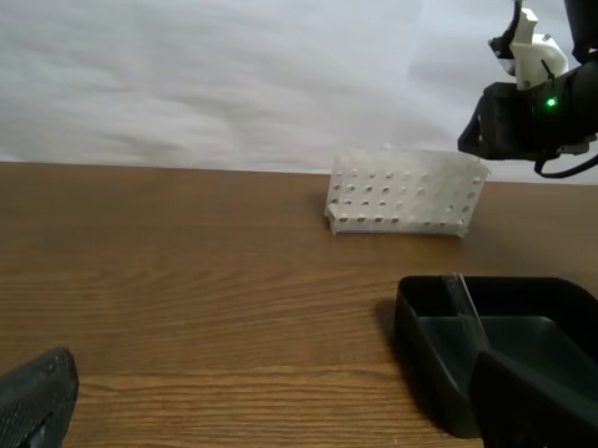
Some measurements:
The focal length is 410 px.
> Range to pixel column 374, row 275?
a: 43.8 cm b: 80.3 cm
a: 43.8 cm
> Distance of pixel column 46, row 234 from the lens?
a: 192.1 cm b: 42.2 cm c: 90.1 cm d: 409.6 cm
b: 42.2 cm
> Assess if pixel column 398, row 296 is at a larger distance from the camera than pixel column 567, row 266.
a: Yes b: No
b: No
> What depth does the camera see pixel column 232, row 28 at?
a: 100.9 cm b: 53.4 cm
b: 53.4 cm
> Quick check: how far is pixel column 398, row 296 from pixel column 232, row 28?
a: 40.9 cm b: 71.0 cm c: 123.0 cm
a: 40.9 cm
